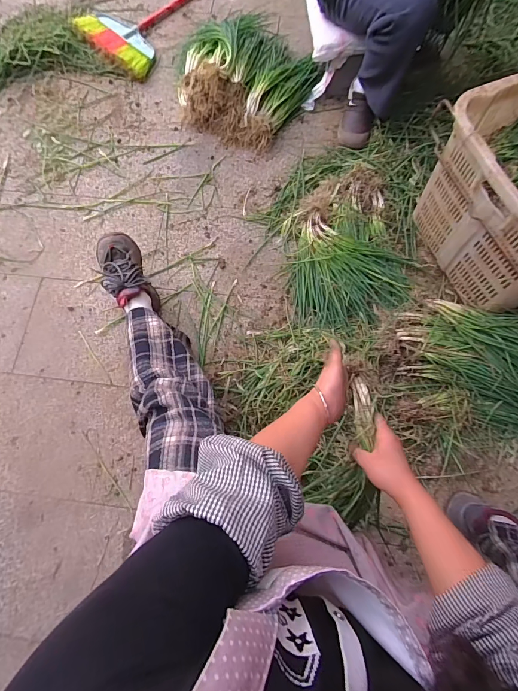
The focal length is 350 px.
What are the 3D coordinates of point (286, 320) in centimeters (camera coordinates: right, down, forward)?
(7.8, -7.3, 100.8)

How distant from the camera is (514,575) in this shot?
1.845 ft

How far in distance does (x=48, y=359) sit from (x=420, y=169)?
1.220 m

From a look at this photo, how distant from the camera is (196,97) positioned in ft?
3.621

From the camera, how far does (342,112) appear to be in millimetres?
1144

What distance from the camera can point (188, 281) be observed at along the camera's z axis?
1.064m

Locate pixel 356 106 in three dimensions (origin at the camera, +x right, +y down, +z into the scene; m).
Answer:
(0.302, -0.739, 1.083)

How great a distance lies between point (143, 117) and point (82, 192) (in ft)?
1.183

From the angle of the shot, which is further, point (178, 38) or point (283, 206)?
point (178, 38)

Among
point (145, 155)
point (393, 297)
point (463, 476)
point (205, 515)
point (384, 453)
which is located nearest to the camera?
point (205, 515)

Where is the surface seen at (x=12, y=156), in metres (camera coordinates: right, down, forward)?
(-0.870, -0.667, 1.237)

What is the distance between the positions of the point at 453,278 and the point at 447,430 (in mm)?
402

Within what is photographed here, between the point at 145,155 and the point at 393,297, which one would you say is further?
the point at 145,155

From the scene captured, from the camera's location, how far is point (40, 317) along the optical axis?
1061 mm

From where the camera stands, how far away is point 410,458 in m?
0.893

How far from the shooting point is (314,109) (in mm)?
1193

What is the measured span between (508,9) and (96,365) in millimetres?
1722

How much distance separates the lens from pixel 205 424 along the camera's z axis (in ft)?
2.075

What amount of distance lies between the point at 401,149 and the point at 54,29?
4.470 ft

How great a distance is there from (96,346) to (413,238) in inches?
38.60

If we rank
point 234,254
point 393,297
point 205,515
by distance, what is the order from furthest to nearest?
point 234,254, point 393,297, point 205,515

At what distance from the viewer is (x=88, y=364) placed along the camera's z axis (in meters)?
1.010

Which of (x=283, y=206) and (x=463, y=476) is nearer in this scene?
(x=463, y=476)
